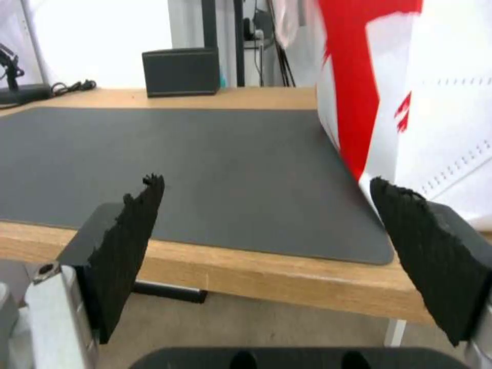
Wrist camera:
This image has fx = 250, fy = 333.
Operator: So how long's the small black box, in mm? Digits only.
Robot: 210
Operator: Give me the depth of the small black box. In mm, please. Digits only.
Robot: 702
